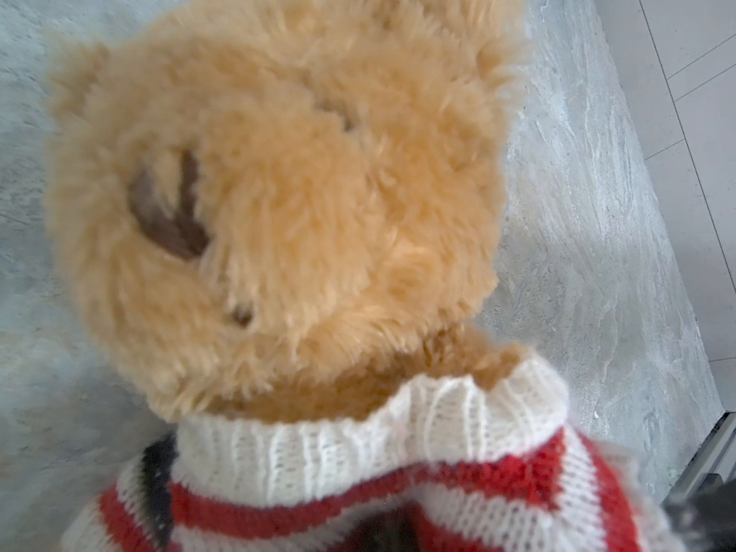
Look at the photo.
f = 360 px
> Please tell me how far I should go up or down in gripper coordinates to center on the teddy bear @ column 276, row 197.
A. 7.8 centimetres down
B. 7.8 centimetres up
B
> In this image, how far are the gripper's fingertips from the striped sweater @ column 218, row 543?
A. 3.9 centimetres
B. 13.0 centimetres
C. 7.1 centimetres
A
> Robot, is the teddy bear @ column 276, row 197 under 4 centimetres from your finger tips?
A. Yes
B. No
B
